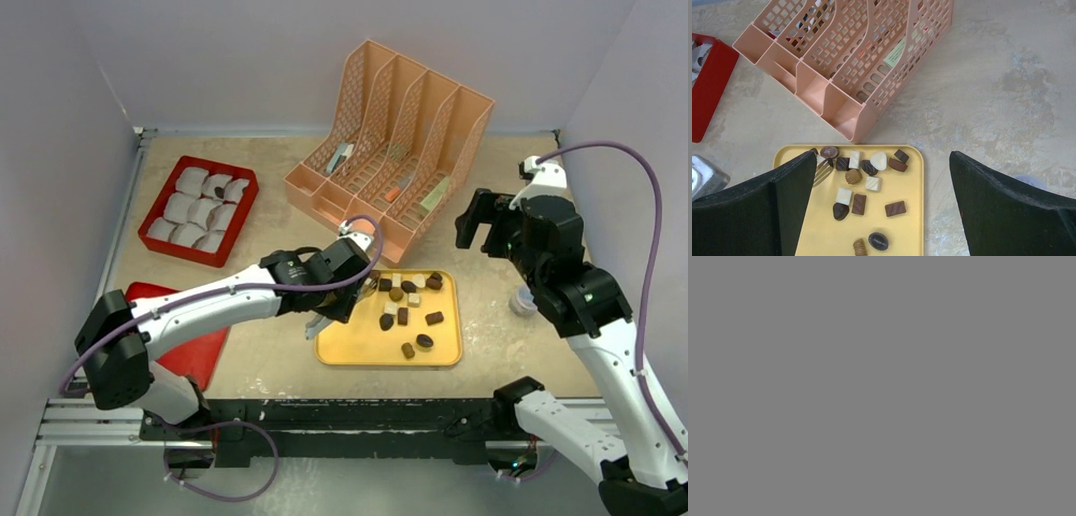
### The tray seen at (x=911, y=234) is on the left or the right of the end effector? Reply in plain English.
Right, that's it.

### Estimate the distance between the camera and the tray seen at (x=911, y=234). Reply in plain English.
The depth is 40.1 cm.

